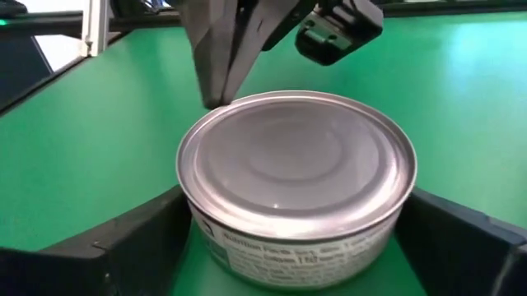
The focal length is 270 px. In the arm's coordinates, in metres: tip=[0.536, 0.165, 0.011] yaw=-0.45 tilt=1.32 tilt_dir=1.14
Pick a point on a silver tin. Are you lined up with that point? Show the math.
Silver tin: at (297, 164)
Where the gripper would land if it went straight down: (292, 194)
Gap right in the picture ≈ 0.001 m
Gap up in the picture ≈ 0.000 m
Picture right, in the arm's axes = (cos(yaw), sin(yaw)) = (cos(-0.45), sin(-0.45)) = (0.900, -0.435)
Picture up, in the arm's axes = (-sin(yaw), cos(yaw)) = (0.435, 0.900)
Move = gap right × picture right + gap up × picture up = 0.001 × (0.900, -0.435) + 0.000 × (0.435, 0.900) = (0.001, 0.000) m
New position = tip + move = (0.536, 0.165) + (0.001, 0.000) = (0.537, 0.165) m
Distance to move = √(0.001² + 0.000²) = 0.001 m
Lined up (within 0.02 m)? 0.001 < 0.02, so yes
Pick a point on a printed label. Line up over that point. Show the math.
Printed label: at (278, 264)
Where the gripper would land if it went straight down: (292, 194)
Gap right in the picture ≈ -0.007 m
Gap up in the picture ≈ -0.029 m
Picture right, in the arm's axes = (cos(yaw), sin(yaw)) = (cos(-0.45), sin(-0.45)) = (0.900, -0.435)
Picture up, in the arm's axes = (-sin(yaw), cos(yaw)) = (0.435, 0.900)
Move = gap right × picture right + gap up × picture up = -0.007 × (0.900, -0.435) + (-0.029) × (0.435, 0.900) = (-0.019, -0.023) m
New position = tip + move = (0.536, 0.165) + (-0.019, -0.023) = (0.517, 0.142) m
Distance to move = √((-0.019)² + (-0.023)²) = 0.030 m
Already lined up (within 0.02 m)? 0.030 ≥ 0.02, so no
